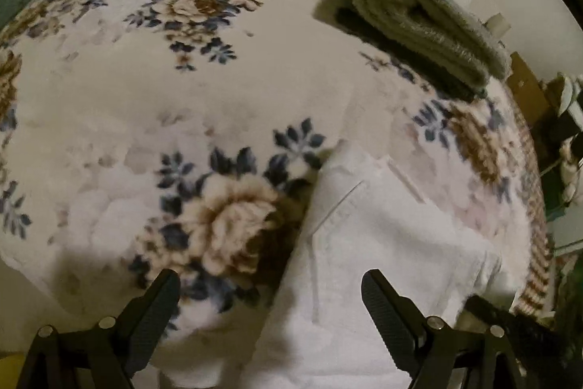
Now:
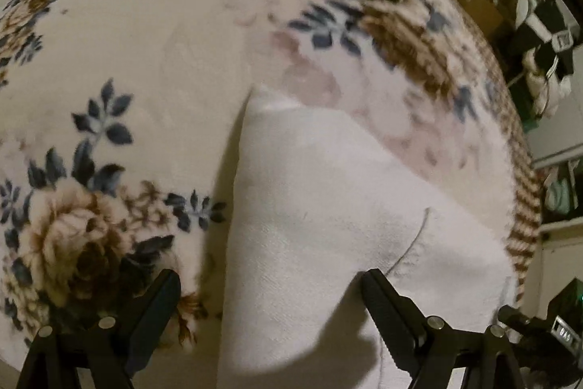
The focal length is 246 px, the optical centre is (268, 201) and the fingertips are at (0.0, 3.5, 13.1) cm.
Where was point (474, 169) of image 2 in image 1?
[503, 239]
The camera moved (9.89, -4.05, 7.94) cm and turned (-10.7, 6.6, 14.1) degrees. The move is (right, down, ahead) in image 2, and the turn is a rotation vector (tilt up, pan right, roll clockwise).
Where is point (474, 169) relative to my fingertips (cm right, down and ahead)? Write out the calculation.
Same point in image 1: (503, 239)
Lens distortion: large, but it has little effect on this depth
Corrected for the turn = (503, 239) rotated by (10.7, -6.6, -14.1) degrees = (453, 142)
Disparity in y = 142 - 169 = -27 px
Pixels from centre = 142 - 201 = -59 px
Depth = (focal length * move down - pixels from centre * move ahead) / disparity = (246 * (-4.05) - (-59) * 7.94) / (-27) = (-996.3 - (-468.46)) / (-27) = -527.84 / (-27) = 19.5 cm
Right of the camera: about 22.4 cm
Down from the camera: about -3.5 cm
Offset = (right, down, depth) - fingertips = (22.4, -3.5, 19.5) - (0.0, 3.5, 13.1) = (22.4, -7.0, 6.4) cm
Between the fingers? no
